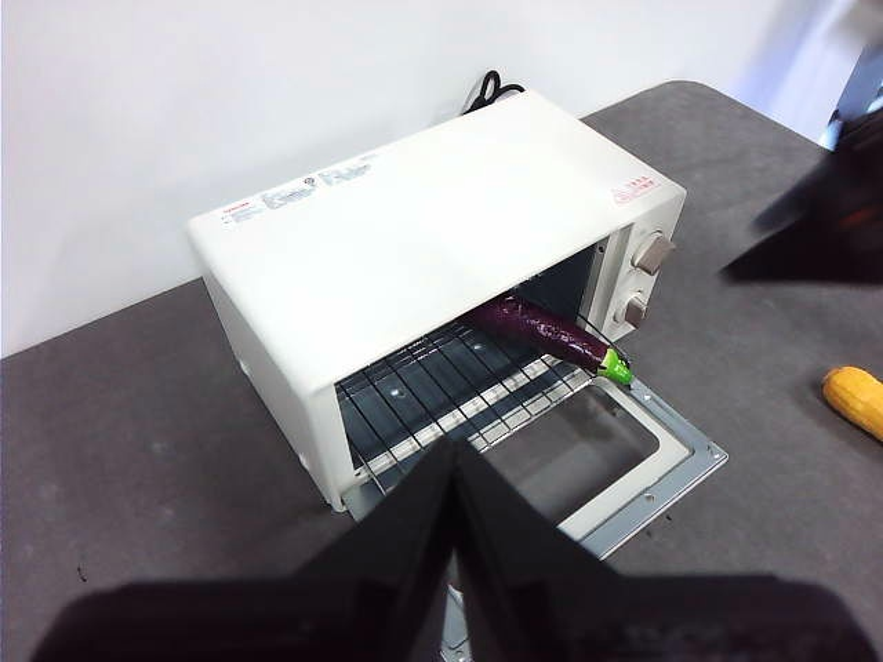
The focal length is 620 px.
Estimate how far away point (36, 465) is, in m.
0.59
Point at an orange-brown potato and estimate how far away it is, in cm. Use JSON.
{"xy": [856, 400], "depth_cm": 59.7}
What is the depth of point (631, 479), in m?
0.53
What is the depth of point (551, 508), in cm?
55.6
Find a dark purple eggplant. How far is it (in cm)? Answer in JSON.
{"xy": [545, 330], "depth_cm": 54.8}
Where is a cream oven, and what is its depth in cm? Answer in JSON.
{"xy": [415, 222], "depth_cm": 49.7}
